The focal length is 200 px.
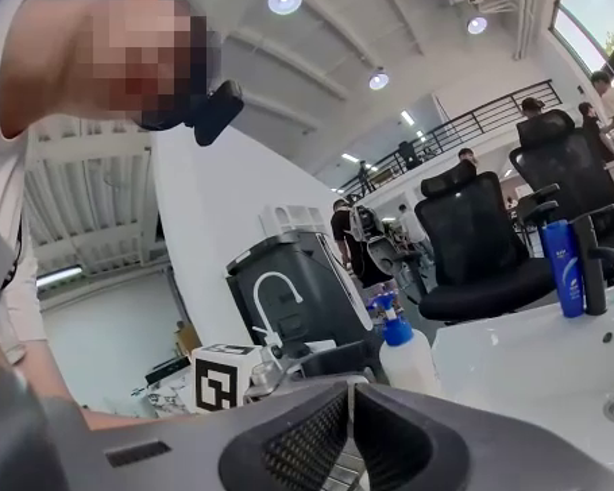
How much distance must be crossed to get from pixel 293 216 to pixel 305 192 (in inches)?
34.09

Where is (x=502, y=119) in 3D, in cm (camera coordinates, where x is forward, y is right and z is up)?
(314.9, 430.2, 328.7)

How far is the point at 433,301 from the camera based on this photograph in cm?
60.8

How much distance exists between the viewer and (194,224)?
1306 mm

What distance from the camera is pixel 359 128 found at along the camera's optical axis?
17.946 feet

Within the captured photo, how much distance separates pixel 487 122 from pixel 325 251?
5.63m

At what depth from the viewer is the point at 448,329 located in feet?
1.32

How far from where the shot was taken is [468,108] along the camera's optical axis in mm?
3750

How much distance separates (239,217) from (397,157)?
4.78 m

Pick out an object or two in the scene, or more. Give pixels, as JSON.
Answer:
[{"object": "bottle", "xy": [409, 355]}]

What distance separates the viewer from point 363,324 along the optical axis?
49.86 inches

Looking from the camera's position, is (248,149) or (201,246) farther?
(248,149)

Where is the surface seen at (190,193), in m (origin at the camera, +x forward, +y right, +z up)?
(1.353, -0.785, 0.360)

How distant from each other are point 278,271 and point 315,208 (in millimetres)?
2330

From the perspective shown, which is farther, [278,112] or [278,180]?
[278,112]

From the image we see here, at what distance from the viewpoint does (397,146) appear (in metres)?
5.40

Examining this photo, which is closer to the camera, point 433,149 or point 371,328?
point 371,328

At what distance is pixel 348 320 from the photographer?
1.18 m
